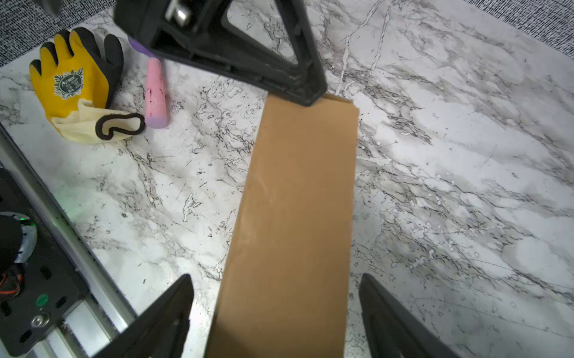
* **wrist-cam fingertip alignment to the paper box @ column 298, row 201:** 1.0 cm right and 3.4 cm up
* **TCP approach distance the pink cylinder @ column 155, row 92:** 22.3 cm
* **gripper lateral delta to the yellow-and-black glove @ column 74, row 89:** 26.2 cm left
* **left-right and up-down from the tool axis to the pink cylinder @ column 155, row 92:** 16.0 cm left and 5.4 cm up
